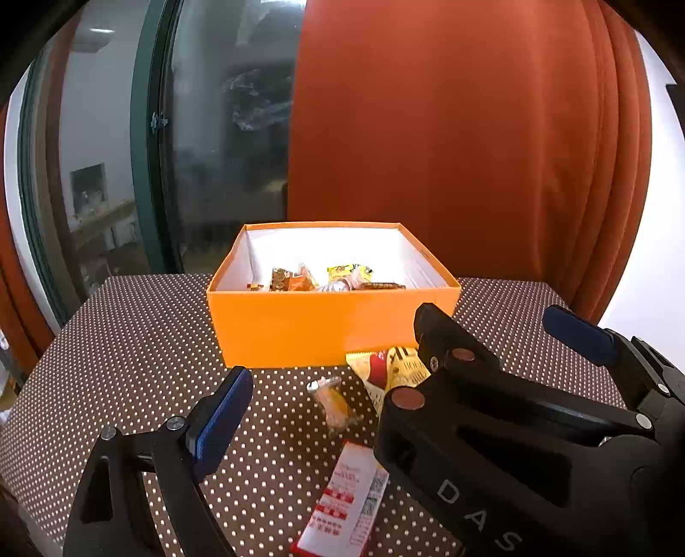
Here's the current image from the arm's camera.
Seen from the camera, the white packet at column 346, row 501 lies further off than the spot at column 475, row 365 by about 12 centimetres.
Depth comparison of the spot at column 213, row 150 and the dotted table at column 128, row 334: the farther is the spot at column 213, row 150.
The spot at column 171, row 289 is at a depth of 44 centimetres.
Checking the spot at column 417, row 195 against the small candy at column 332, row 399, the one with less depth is the small candy at column 332, row 399.
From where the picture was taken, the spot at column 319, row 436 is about 24 centimetres away.
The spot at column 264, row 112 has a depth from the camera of 49 centimetres.
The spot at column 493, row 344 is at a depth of 37 centimetres.
